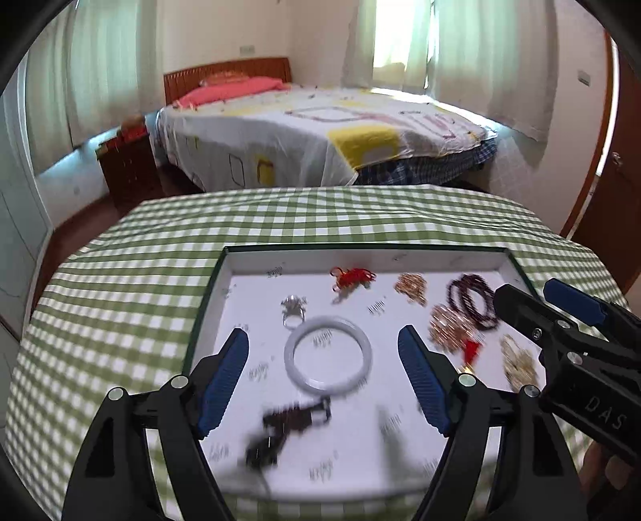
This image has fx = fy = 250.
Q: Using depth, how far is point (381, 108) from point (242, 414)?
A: 106.1 centimeters
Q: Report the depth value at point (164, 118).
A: 126.9 centimeters
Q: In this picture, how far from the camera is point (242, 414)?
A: 15.2 centimeters
